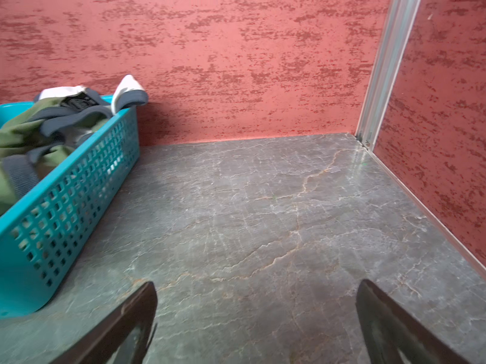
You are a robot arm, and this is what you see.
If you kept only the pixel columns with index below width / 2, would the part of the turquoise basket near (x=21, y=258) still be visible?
yes
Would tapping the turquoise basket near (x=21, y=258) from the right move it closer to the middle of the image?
no
